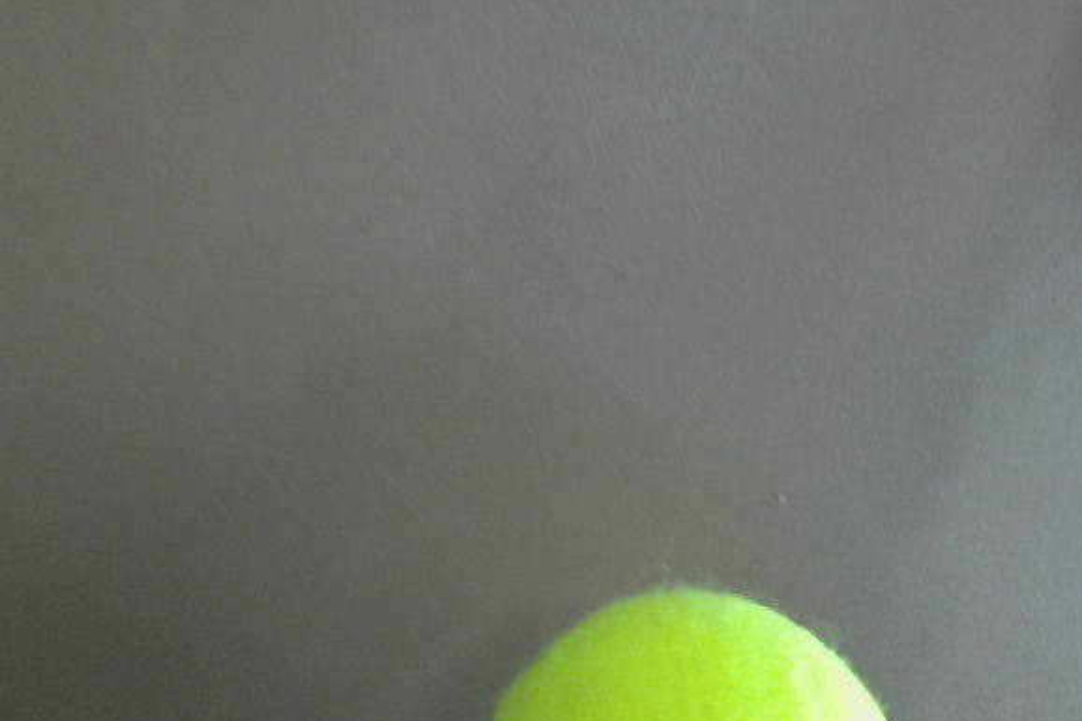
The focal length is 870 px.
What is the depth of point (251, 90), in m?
0.179
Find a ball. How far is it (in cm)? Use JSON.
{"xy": [684, 690], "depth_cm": 13.2}
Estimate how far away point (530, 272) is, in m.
0.189
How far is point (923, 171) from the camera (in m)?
0.205
